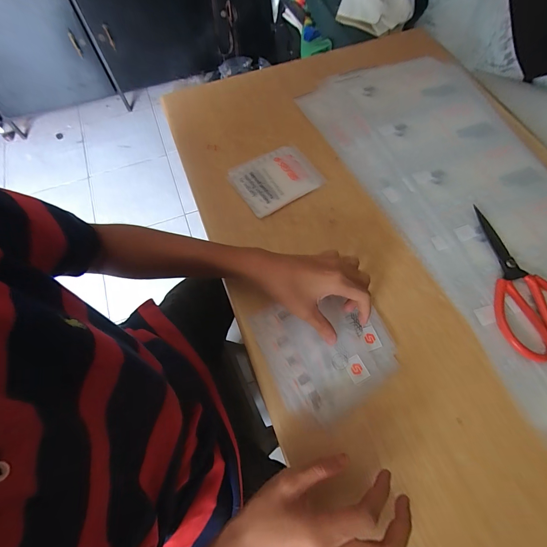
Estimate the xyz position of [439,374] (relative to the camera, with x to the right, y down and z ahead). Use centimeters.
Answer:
(19.3, 11.8, 33.8)

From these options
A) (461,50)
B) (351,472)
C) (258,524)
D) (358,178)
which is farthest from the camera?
(461,50)

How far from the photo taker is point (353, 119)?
0.506m

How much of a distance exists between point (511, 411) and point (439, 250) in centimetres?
20.4

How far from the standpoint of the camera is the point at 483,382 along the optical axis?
0.333 metres

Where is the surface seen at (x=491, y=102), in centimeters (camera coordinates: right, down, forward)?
(39.7, -31.1, 52.3)

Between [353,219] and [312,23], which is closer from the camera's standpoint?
[353,219]

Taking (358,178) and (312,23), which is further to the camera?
(312,23)

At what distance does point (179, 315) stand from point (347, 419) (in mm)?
386

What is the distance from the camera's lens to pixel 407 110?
1.661 ft

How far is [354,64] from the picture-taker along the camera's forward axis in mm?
570

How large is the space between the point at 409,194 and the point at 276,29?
49.81 inches

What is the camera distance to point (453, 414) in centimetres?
32.0

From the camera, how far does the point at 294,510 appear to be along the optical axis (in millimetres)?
239

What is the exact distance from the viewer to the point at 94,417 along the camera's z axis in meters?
0.258

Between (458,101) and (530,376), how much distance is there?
0.466 metres

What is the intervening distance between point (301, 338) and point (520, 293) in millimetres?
288

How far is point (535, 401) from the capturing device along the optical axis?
325mm

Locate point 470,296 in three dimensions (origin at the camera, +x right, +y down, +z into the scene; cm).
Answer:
(25.5, 2.9, 37.4)

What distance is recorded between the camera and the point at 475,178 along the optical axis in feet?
1.467

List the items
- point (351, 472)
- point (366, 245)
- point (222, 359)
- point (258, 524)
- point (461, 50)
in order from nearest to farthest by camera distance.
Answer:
point (258, 524) < point (351, 472) < point (366, 245) < point (222, 359) < point (461, 50)

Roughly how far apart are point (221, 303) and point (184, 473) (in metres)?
0.304
